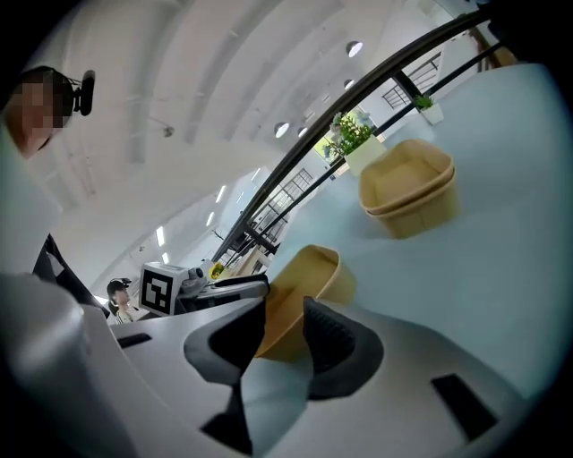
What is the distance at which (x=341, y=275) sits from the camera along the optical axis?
0.124m

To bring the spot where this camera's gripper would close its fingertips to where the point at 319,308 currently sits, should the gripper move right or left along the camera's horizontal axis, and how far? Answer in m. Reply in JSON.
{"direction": "right", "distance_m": 0.029}

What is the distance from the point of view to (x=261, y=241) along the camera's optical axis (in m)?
1.193

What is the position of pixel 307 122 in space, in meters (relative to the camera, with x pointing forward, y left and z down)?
(4.965, -0.961, -4.795)

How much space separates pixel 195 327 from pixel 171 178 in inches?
128.67

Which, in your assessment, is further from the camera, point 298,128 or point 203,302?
point 298,128

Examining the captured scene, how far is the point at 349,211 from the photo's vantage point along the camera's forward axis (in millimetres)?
289

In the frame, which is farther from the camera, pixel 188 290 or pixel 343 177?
pixel 343 177

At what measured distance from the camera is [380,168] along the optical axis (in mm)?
211

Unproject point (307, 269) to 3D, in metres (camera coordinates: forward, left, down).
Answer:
(0.215, -0.036, 0.064)

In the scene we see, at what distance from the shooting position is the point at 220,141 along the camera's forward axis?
3.450 meters

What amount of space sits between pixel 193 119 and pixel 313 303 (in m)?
3.980

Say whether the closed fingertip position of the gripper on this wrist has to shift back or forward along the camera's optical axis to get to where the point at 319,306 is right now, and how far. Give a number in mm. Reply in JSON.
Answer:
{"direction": "back", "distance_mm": 24}

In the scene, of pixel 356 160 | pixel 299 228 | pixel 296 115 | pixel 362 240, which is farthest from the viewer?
pixel 296 115

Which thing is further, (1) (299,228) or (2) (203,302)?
(1) (299,228)

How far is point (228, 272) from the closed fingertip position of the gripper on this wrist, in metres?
0.988

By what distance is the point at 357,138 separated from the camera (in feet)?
1.003

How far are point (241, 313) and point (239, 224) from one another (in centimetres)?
115.0

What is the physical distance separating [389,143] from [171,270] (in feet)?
2.158

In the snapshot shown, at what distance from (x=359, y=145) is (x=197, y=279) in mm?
488

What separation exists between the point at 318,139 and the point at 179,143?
3628 millimetres

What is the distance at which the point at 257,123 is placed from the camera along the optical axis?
12.908 feet

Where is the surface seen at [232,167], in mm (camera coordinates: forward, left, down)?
(3500, 1521, -1802)

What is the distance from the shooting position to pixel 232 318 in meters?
0.064

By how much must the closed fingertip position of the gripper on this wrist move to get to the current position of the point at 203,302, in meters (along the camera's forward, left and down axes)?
(0.040, 0.098, 0.040)

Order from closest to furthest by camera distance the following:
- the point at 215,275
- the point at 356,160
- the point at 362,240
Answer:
the point at 362,240 < the point at 356,160 < the point at 215,275

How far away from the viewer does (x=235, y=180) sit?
11.731ft
